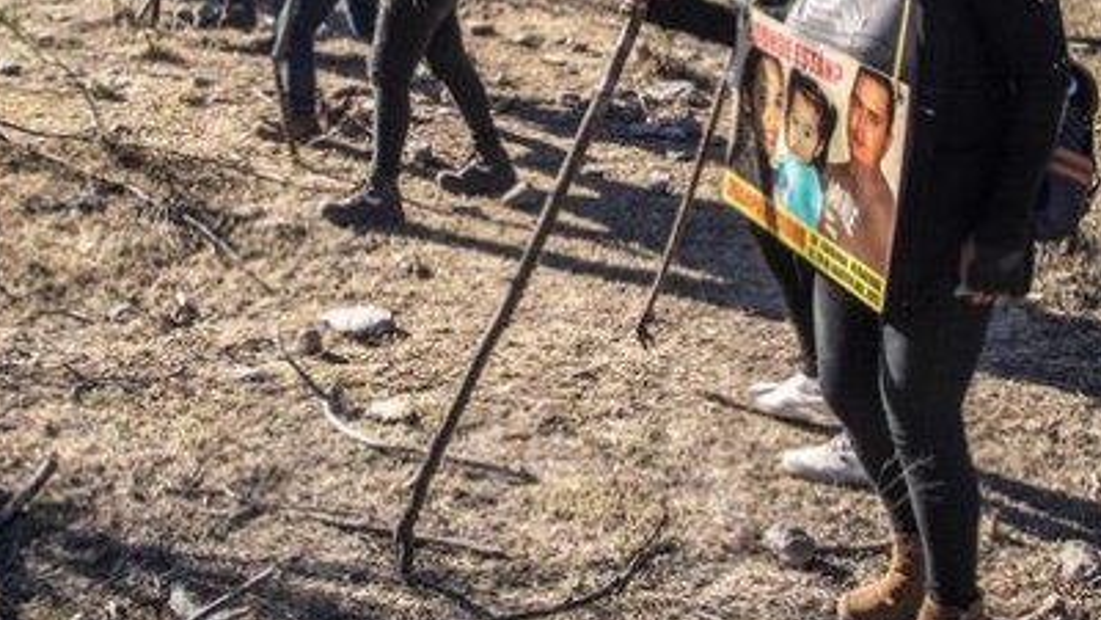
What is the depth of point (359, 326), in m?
4.457
